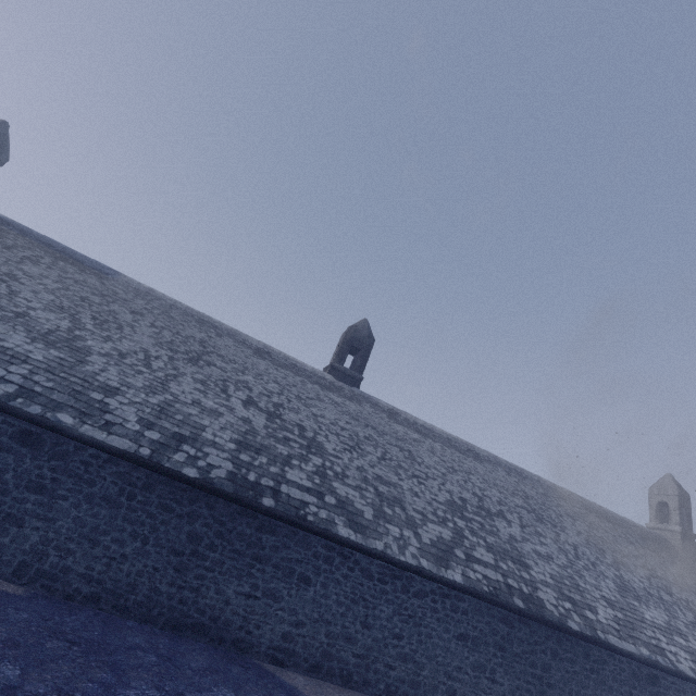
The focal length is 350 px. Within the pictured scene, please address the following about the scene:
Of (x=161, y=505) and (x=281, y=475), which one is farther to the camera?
(x=281, y=475)

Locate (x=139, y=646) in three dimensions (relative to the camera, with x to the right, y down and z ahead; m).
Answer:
(-3.88, 5.56, 6.48)

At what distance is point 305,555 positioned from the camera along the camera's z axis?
28.6 feet

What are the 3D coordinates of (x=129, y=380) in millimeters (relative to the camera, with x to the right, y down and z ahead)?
(-6285, 925, 10031)

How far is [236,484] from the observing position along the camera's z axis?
8.74 meters

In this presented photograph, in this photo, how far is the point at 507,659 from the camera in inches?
376

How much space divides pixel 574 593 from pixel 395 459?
7314 millimetres

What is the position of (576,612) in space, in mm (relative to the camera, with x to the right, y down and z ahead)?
(7262, 8400, 11039)

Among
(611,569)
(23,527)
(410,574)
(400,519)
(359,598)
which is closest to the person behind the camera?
(23,527)

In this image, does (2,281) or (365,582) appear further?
(2,281)

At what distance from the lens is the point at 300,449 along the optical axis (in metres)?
11.2

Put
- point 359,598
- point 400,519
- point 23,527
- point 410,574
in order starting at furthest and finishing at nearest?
point 400,519
point 410,574
point 359,598
point 23,527

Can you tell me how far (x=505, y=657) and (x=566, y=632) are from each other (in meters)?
2.17

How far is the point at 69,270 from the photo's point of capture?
1364 cm

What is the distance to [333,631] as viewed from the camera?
27.6ft

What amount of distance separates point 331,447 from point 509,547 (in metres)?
7.19

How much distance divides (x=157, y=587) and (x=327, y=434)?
21.8ft

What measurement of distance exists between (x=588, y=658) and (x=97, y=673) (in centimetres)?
1281

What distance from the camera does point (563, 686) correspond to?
9.84 m

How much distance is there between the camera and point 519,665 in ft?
31.5

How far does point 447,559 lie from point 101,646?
27.4ft

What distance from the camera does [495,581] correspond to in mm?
10414

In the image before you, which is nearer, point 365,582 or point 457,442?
point 365,582
